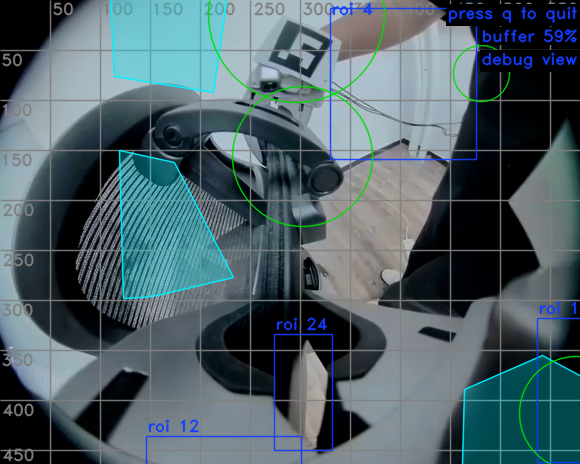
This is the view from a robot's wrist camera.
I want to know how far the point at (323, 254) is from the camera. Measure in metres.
About 1.152 m
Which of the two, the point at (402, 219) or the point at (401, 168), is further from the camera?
The point at (401, 168)
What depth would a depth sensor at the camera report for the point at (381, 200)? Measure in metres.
About 1.228 m
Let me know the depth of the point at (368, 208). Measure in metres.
About 1.234 m
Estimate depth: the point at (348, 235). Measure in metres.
About 1.170 m
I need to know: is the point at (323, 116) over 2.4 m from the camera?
No
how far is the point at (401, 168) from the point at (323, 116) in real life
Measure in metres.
About 1.143 m
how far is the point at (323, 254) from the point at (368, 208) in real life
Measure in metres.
About 0.643 m
